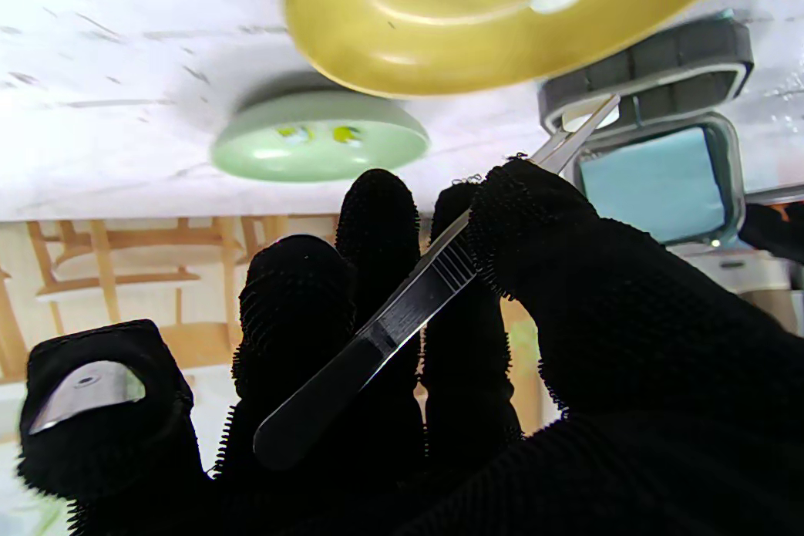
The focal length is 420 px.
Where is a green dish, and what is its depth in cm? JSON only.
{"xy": [296, 149], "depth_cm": 21.0}
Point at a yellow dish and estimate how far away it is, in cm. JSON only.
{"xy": [391, 47], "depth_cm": 12.2}
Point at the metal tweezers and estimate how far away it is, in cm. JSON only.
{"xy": [289, 430], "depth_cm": 8.9}
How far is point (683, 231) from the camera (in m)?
0.21
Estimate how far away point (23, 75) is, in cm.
13.8
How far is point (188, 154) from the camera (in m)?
0.23
